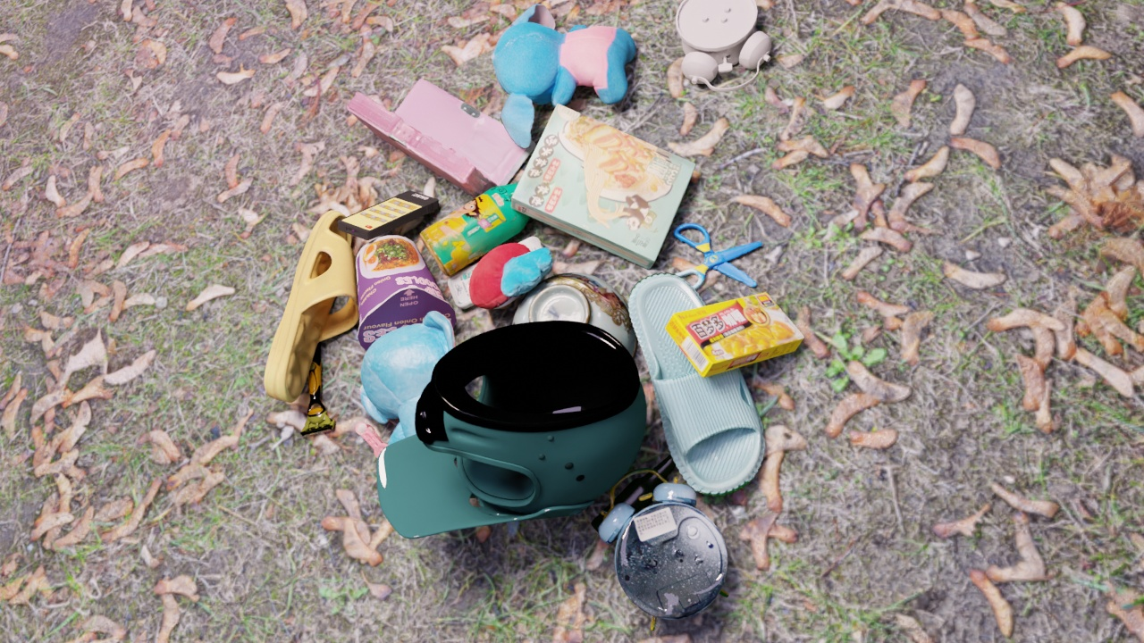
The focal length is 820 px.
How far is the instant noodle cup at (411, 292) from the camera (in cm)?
103.6
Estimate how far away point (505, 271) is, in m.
0.960
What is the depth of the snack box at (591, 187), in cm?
102.9
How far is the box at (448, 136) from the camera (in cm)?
112.0
